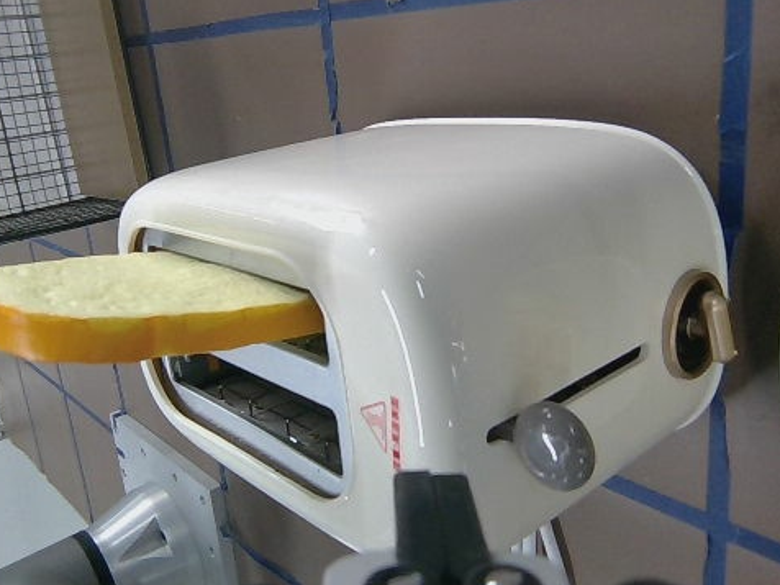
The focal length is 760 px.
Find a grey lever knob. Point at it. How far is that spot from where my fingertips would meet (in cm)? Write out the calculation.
Where the fingertips would meet: at (433, 525), depth: about 16.0 cm
Grey lever knob: at (553, 441), depth: about 20.0 cm
Forward = object depth - fingertip depth = 20.0 - 16.0 = 4.0 cm
Right of the fingertips: about 3.4 cm
Down from the fingertips: about -0.7 cm
Distance = sqrt(forward^2 + right^2 + down^2) = sqrt(4.0^2 + 3.4^2 + (-0.7)^2) = 5.3 cm
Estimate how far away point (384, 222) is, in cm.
22.3
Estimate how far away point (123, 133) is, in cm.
67.6
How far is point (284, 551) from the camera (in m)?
0.688
